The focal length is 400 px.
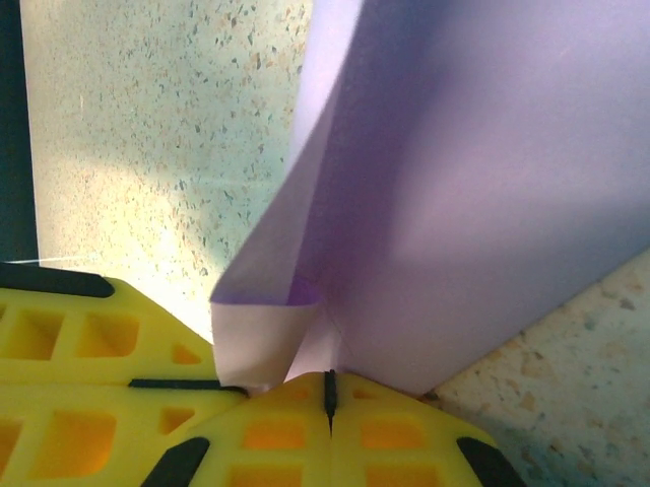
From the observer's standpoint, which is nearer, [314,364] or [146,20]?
[314,364]

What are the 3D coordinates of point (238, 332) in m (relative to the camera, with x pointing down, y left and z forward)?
(0.014, 0.015, 0.068)

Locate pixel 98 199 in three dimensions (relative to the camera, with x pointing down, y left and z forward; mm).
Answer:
(-34, 159, 275)

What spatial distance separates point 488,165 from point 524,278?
0.019 metres

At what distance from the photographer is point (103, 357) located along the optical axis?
7.3 cm

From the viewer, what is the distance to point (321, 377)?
86 mm

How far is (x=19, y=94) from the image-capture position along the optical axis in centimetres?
53.9

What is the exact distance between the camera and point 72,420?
6.5 centimetres

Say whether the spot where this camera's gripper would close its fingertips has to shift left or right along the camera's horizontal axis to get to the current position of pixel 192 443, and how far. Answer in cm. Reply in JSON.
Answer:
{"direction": "left", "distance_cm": 2.2}

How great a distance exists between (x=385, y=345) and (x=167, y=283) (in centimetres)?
13.5

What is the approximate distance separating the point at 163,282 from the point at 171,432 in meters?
0.132

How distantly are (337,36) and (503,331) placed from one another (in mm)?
68

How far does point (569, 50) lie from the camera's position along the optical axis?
0.174 feet

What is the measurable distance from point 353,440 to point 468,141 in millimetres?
51

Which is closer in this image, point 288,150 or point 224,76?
point 288,150

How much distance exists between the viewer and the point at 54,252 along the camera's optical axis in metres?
0.459

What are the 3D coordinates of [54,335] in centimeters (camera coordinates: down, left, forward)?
(1.8, 5.5, 7.9)

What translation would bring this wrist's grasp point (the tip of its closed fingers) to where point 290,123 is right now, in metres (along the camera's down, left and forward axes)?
(-0.068, 0.011, 0.013)

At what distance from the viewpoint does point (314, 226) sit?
8.9 cm

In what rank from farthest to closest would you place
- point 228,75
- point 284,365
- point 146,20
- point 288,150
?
point 146,20 → point 228,75 → point 288,150 → point 284,365

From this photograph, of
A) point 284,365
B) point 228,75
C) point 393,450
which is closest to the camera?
point 393,450

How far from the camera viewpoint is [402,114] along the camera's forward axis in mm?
73

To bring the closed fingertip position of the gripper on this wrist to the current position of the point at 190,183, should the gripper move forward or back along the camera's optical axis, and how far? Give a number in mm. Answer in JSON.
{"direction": "forward", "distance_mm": 64}

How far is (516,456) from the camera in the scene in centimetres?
6.7

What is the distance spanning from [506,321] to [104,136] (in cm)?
26.5

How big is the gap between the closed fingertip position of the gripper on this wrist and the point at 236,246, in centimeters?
6.2

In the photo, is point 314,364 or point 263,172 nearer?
point 314,364
